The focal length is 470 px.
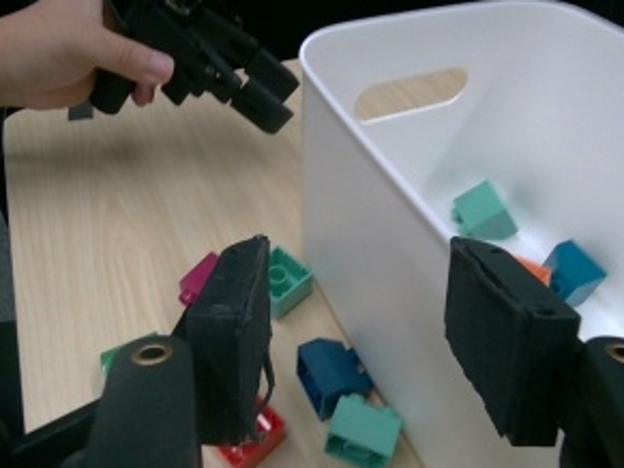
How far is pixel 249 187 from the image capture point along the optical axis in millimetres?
370

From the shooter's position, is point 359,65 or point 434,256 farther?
point 359,65

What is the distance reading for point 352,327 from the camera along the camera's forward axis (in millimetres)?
256

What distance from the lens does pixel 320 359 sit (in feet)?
0.783

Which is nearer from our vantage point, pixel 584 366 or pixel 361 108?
pixel 584 366

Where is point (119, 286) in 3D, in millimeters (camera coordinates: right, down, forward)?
(-124, 34, 300)

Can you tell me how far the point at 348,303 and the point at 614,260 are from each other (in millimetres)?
175

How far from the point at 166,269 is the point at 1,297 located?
0.911 metres

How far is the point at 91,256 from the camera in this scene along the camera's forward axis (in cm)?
31.5

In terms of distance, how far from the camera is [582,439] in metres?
0.065

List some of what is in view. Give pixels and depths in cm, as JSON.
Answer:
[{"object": "bin wall", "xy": [380, 252], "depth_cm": 19.0}]

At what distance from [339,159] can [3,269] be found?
44.20 inches

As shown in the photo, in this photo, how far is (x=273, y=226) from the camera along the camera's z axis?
1.125ft

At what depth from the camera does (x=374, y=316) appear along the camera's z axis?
0.221 m

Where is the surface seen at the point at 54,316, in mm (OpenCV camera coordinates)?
(-156, 50, 283)

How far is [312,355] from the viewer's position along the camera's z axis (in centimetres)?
24.0

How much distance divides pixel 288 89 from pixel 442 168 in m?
0.136

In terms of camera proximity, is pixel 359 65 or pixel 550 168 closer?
pixel 359 65
